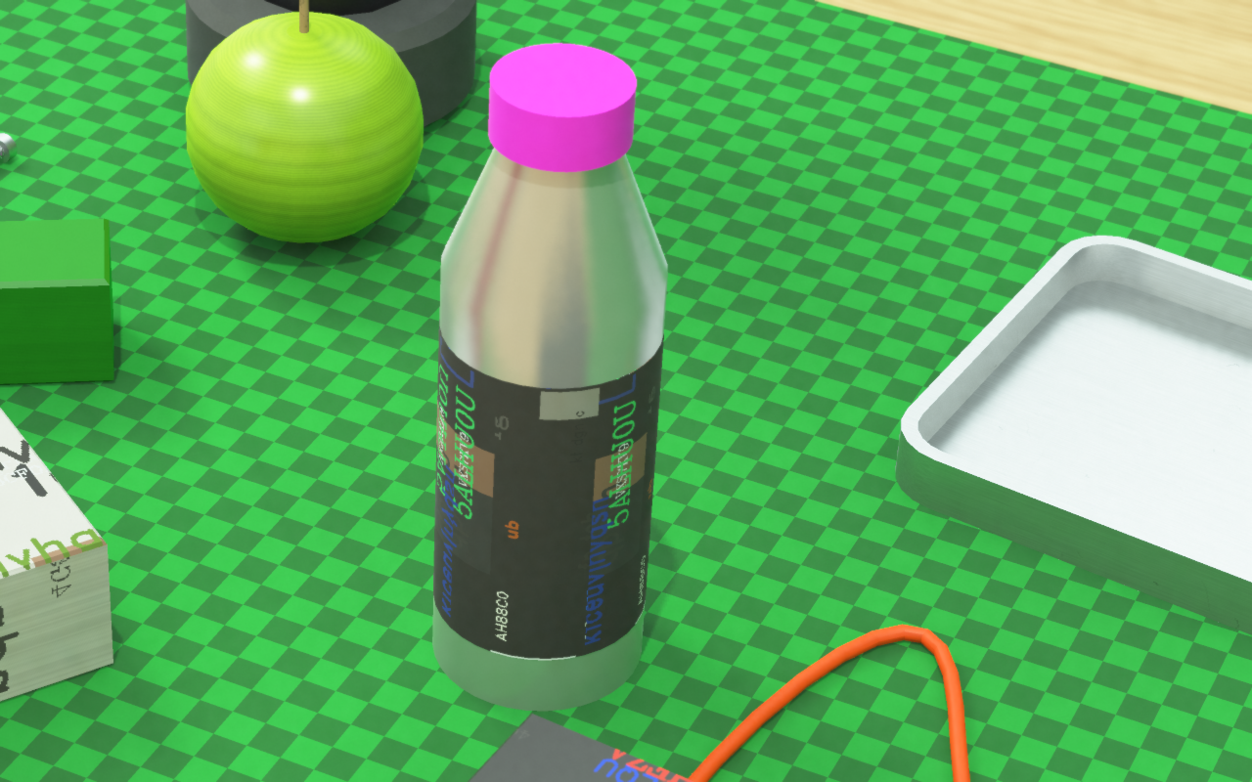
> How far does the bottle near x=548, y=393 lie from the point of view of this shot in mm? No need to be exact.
about 684 millimeters
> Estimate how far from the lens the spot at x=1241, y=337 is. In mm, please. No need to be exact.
about 867 millimeters
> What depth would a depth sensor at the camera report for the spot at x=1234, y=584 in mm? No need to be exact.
about 765 millimeters
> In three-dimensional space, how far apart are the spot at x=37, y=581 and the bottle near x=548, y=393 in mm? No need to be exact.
about 124 millimeters
